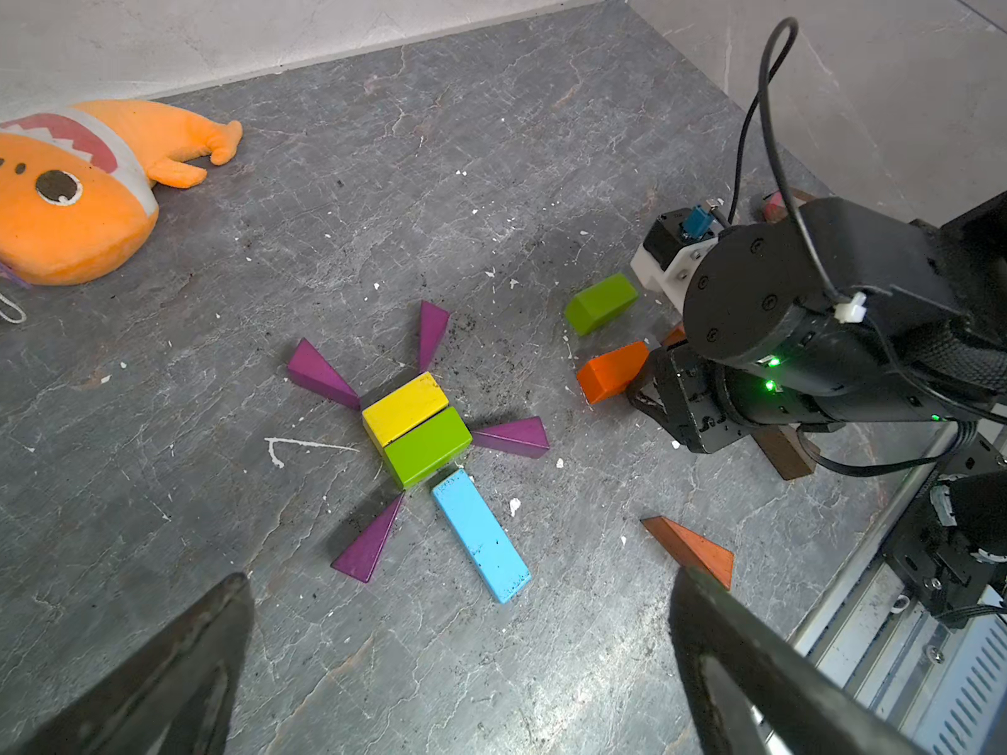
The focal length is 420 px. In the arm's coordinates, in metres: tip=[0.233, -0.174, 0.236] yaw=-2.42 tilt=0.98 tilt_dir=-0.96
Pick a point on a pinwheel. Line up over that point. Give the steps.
Pinwheel: at (415, 426)
Spot straight below the gripper: (409, 606)
Error right in the picture ≈ -0.003 m
Error up in the picture ≈ 0.109 m
Picture right, in the arm's axes = (cos(yaw), sin(yaw)) = (cos(-2.42), sin(-2.42)) = (-0.751, -0.661)
Picture up, in the arm's axes = (-sin(yaw), cos(yaw)) = (0.661, -0.751)
Move = error right · picture right + error up · picture up = -0.003 · (-0.751, -0.661) + 0.109 · (0.661, -0.751) = (0.074, -0.080) m
Goal = tip + move = (0.233, -0.174) + (0.074, -0.080) = (0.307, -0.254) m
Length of the move = √(0.074² + (-0.080)²) = 0.109 m
Lined up already (within 0.02 m)? 0.109 ≥ 0.02, so no
